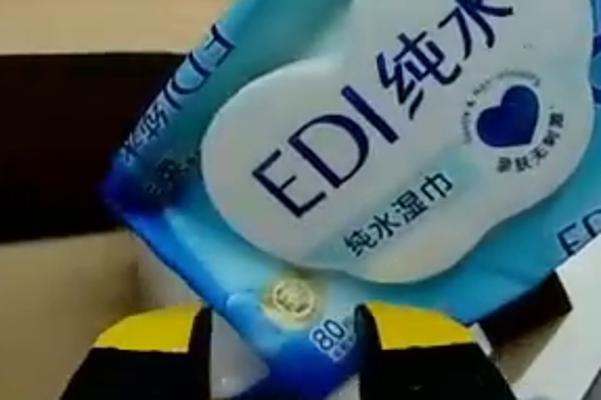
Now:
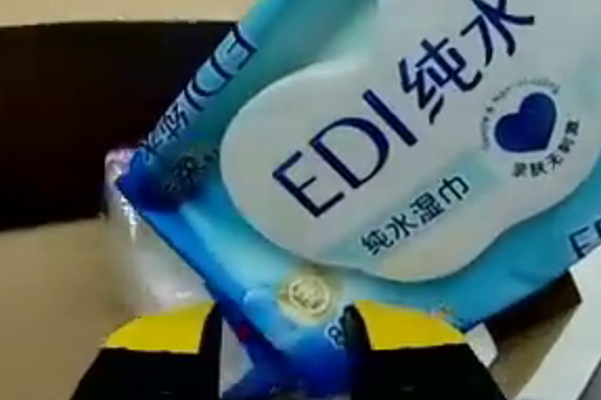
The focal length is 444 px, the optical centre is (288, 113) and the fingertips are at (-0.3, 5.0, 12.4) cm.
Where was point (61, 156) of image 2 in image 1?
[80, 172]
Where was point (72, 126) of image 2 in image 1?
[90, 146]
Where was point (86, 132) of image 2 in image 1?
[101, 151]
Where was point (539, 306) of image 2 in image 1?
[528, 311]
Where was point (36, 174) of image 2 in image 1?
[63, 189]
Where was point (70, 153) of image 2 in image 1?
[87, 170]
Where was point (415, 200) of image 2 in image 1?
[398, 199]
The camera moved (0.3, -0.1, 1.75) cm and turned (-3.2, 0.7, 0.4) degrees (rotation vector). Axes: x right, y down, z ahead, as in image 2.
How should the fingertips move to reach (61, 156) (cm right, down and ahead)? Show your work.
Same point in image 1: (80, 172)
Lens distortion: too large to triangulate
Depth by eye ≈ 16.0 cm
Right of the camera ≈ -9.0 cm
Down from the camera ≈ 1.7 cm
From the fingertips = (right, down, depth) − fingertips = (-9.0, 1.7, 16.0) − (-0.3, 5.0, 12.4) = (-8.7, -3.3, 3.6) cm
Between the fingers? no
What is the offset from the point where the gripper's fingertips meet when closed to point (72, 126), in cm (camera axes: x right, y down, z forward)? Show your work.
Same point in image 1: (90, 146)
Lens distortion: too large to triangulate
Depth by eye ≈ 14.9 cm
Right of the camera ≈ -7.9 cm
Down from the camera ≈ 0.5 cm
From the fingertips = (right, down, depth) − fingertips = (-7.9, 0.5, 14.9) − (-0.3, 5.0, 12.4) = (-7.6, -4.5, 2.5) cm
Between the fingers? no
